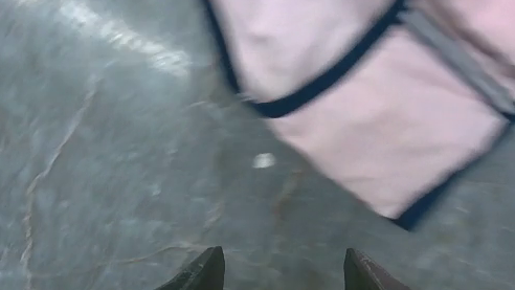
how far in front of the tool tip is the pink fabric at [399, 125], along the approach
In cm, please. 5.6
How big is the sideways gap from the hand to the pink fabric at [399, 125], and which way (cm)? 4.9 to the right
